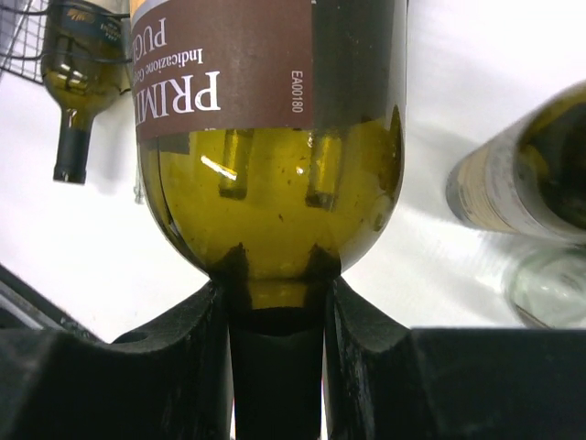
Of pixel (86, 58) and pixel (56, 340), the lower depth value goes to pixel (56, 340).
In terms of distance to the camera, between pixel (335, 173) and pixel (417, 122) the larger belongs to pixel (417, 122).
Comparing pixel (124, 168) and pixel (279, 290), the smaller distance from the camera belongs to pixel (279, 290).
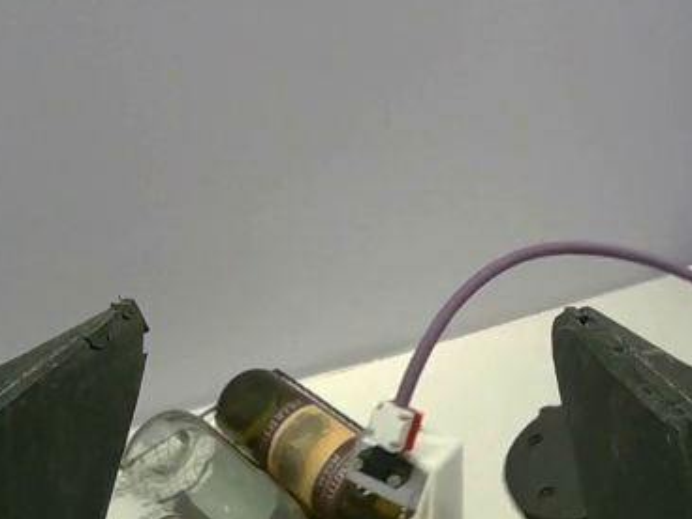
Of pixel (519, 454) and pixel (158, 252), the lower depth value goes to pixel (519, 454).
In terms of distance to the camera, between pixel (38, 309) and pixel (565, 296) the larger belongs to pixel (565, 296).
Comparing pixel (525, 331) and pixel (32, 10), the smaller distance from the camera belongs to pixel (32, 10).
